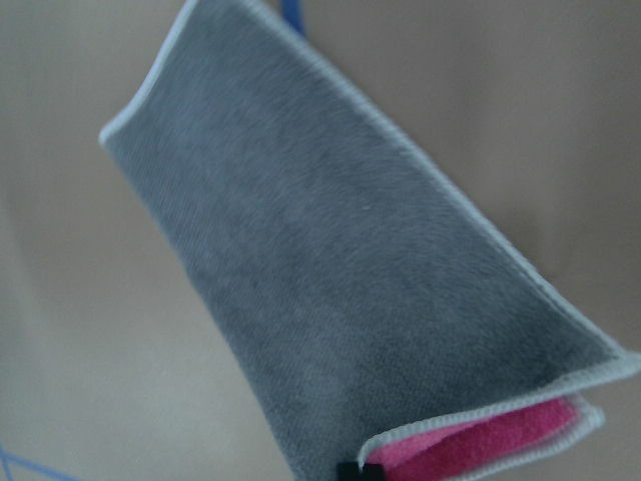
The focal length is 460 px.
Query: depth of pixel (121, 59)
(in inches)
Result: 10.1
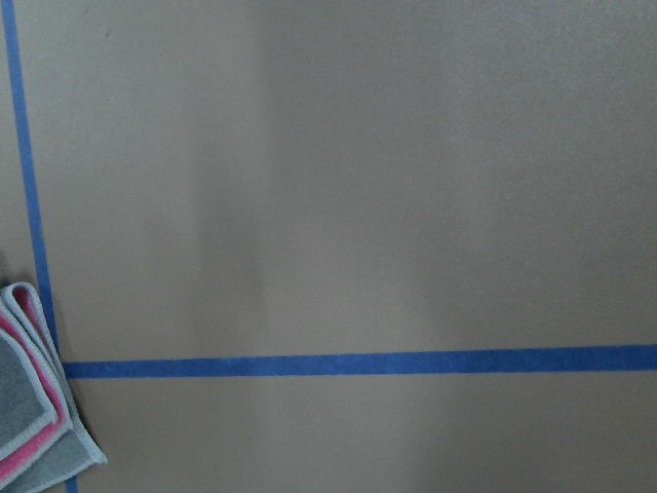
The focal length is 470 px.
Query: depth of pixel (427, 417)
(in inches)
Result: 8.4
